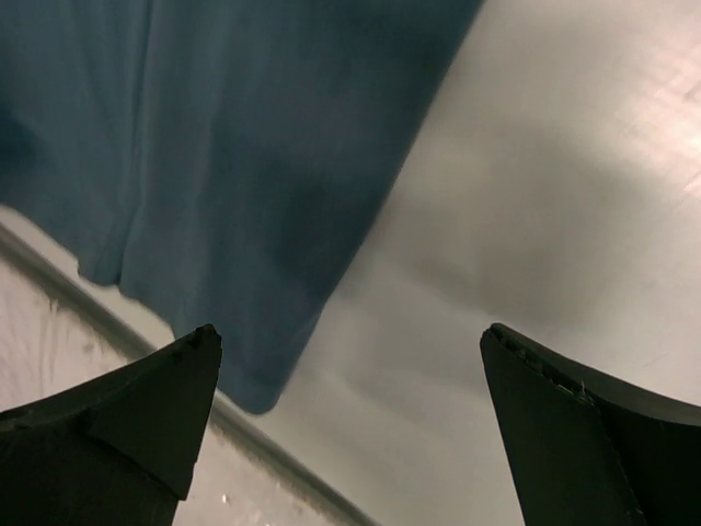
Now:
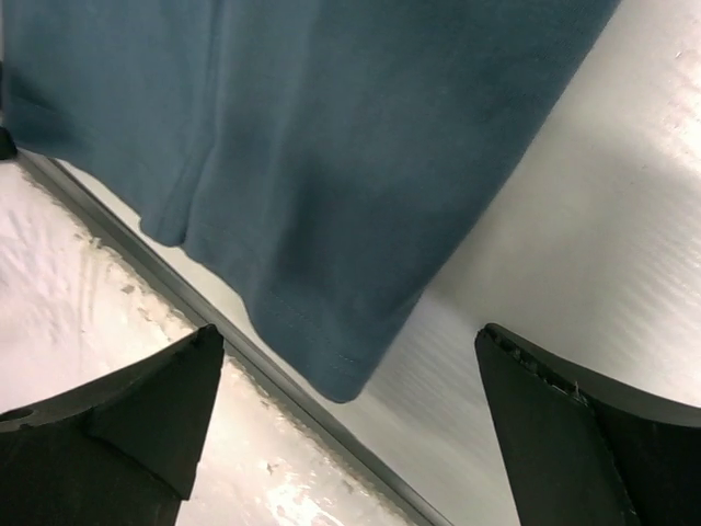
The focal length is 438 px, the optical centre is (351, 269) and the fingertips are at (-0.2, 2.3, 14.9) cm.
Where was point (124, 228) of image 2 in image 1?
[82, 292]
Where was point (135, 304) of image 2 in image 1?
[95, 360]
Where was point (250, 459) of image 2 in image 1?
[210, 493]
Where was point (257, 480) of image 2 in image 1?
[219, 512]
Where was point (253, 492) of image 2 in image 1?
[216, 525]
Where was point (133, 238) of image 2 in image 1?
[90, 300]
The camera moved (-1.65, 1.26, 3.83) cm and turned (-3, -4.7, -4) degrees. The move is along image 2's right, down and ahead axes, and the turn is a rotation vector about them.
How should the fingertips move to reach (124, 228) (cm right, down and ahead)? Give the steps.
Same point in image 1: (82, 292)
Lens distortion: small
Corrected for the turn = (82, 292) rotated by (3, 4.7, 4) degrees = (129, 252)
Disparity in y = 252 − 228 = 24 px
Pixels from centre = 252 − 269 = -17 px
Depth = (focal length × move down − pixels from centre × move ahead) ÷ disparity = (438 × 1.26 − (-17) × 3.83) ÷ 24 = (551.88 − (-65.11)) ÷ 24 = 616.99 ÷ 24 = 25.7 cm
Right of the camera = (x − centre x) × depth ÷ focal length = (124 − 351) × 25.7 ÷ 438 = -13.3 cm
Down from the camera = (y − centre y) × depth ÷ focal length = (228 − 269) × 25.7 ÷ 438 = -2.4 cm
From the fingertips = (right, down, depth) − fingertips = (-13.3, -2.4, 25.7) − (-0.2, 2.3, 14.9) = (-13.1, -4.7, 10.8) cm
Between the fingers? no
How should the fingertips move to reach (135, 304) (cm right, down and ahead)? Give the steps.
Same point in image 1: (95, 360)
Lens distortion: small, but the parallax is too slight for a reliable depth
Estimated depth ≈ 25.7 cm
Right of the camera = (x − centre x) × depth ÷ focal length = (135 − 351) × 25.7 ÷ 438 = -12.7 cm
Down from the camera = (y − centre y) × depth ÷ focal length = (304 − 269) × 25.7 ÷ 438 = 2.1 cm
From the fingertips = (right, down, depth) − fingertips = (-12.7, 2.1, 25.7) − (-0.2, 2.3, 14.9) = (-12.5, -0.2, 10.8) cm
Between the fingers? no
